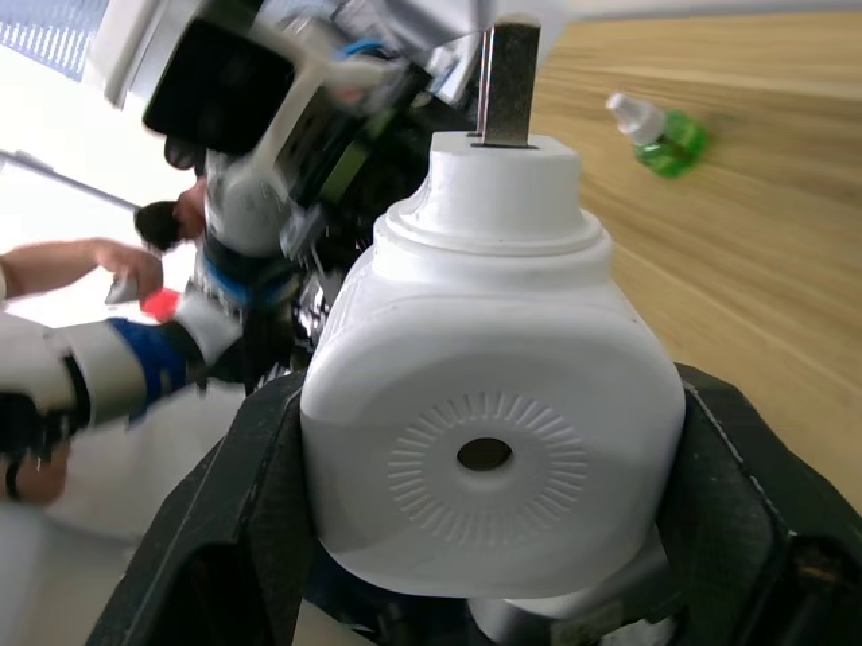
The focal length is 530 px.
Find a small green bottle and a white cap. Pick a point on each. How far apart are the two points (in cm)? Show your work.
Small green bottle: pixel (668, 140), depth ≈ 38.7 cm
White cap: pixel (641, 121), depth ≈ 38.1 cm
Difference in the image plane ≈ 2.5 cm
Depth difference = 38.7 − 38.1 = 0.6 cm
Total distance = √(difference in the image plane² + depth difference²) = √(2.5² + 0.6²) = 2.6 cm
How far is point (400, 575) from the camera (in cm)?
8.9
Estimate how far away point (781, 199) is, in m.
0.318
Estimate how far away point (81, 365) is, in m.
0.285
